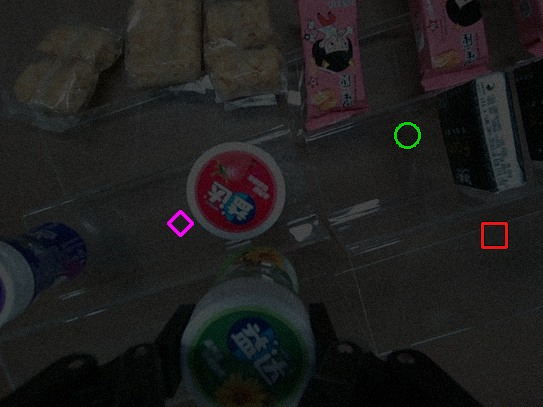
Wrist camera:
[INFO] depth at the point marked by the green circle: 343 mm
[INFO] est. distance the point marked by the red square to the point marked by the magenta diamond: 344 mm
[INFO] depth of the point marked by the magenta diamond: 352 mm
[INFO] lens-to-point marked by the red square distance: 355 mm
